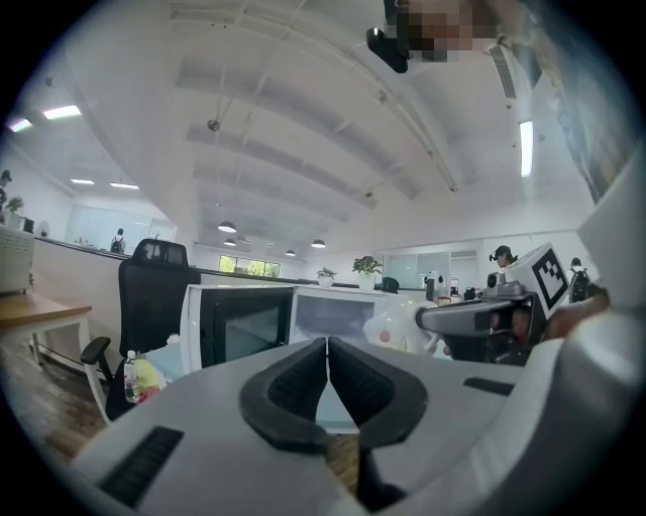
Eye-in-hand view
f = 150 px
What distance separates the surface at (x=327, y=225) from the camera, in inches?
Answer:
Relative to the camera, the surface at (x=327, y=225) sits at a depth of 233.8 inches.
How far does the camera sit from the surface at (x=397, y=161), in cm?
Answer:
From the viewpoint of this photo, the surface at (x=397, y=161) is 274.3 centimetres away.
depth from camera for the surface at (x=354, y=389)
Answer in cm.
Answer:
The surface at (x=354, y=389) sits 6.9 centimetres from the camera.
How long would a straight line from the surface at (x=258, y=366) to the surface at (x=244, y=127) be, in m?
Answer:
The surface at (x=244, y=127) lies at a distance from the surface at (x=258, y=366) of about 3.737 metres.
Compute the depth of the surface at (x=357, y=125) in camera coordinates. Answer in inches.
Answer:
The surface at (x=357, y=125) lies at roughly 82.7 inches from the camera.
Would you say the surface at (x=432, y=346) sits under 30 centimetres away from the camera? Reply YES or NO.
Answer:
YES.
